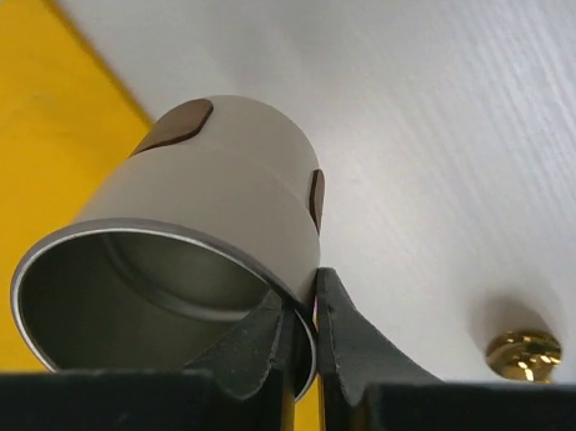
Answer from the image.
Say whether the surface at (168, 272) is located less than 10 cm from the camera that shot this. Nope
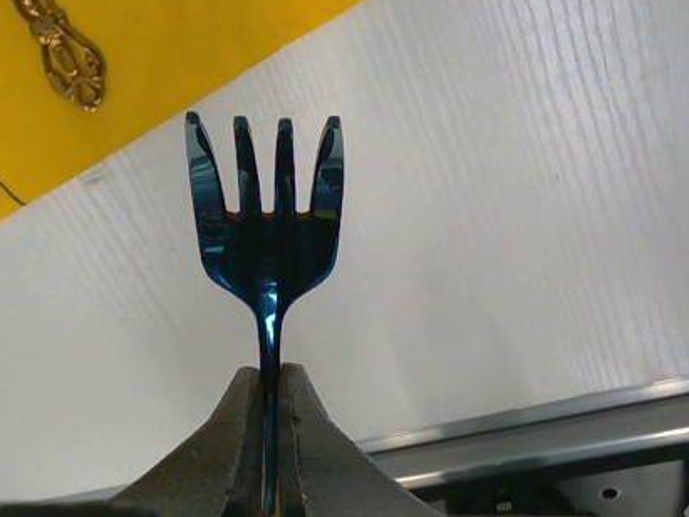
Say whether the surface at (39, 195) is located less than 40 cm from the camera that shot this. Yep
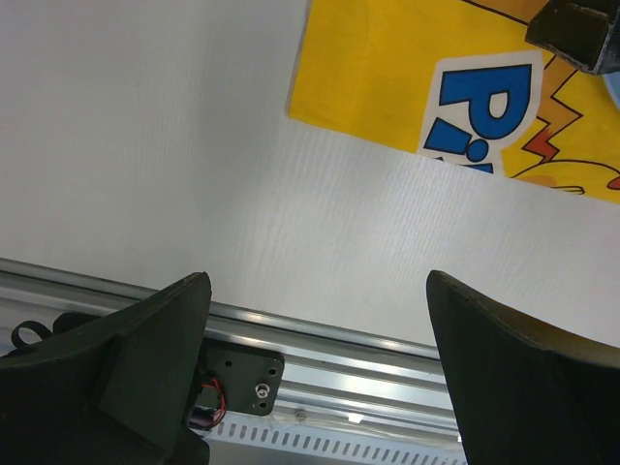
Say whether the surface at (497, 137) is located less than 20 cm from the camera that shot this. Nope
